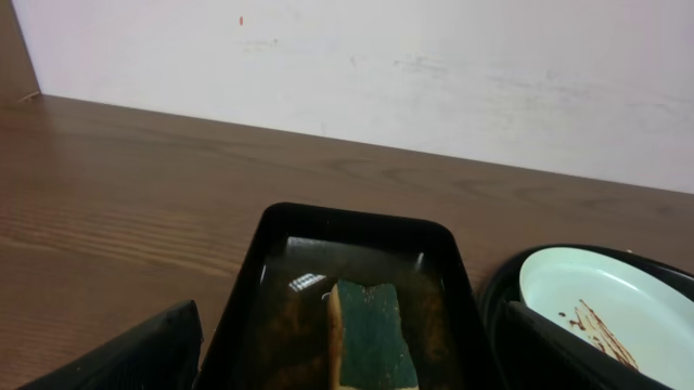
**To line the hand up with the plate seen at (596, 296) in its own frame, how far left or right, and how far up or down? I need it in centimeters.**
right: 24.7 cm, then down: 17.1 cm

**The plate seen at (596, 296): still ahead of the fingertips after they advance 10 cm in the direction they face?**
yes

